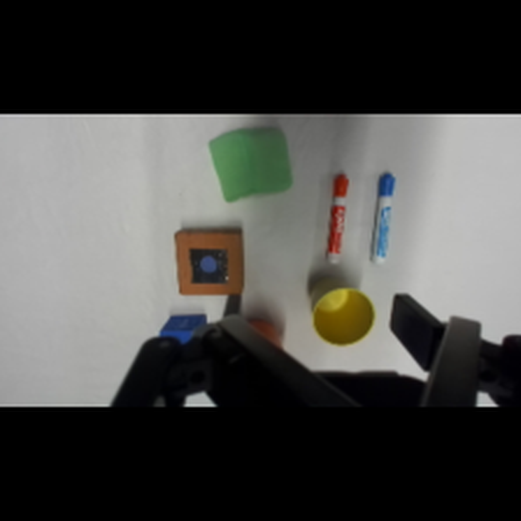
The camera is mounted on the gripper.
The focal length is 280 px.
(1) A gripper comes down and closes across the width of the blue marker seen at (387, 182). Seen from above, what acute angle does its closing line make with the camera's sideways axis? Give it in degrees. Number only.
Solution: 0
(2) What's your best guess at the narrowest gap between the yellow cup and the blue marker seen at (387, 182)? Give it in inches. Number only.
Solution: 1.9
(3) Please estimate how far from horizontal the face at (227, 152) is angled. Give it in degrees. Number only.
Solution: 22
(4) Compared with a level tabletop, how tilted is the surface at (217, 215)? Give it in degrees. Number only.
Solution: 0
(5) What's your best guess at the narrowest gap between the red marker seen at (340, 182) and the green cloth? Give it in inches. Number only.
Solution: 2.3
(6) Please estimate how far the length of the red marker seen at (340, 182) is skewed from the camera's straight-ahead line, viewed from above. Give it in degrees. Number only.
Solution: 2
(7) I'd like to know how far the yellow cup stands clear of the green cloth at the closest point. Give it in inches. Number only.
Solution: 5.5
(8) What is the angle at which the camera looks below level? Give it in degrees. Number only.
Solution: 77
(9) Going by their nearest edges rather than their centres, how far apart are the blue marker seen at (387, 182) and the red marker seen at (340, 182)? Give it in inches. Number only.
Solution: 1.8
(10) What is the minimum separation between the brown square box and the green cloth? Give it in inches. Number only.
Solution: 1.7
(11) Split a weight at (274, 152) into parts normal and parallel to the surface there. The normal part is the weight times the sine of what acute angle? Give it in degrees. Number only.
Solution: 73
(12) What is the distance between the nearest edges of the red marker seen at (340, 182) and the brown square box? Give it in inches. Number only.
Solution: 4.9
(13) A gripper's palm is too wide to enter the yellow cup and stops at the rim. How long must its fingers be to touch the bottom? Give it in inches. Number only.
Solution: 2.9
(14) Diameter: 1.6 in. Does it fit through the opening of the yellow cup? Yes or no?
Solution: yes
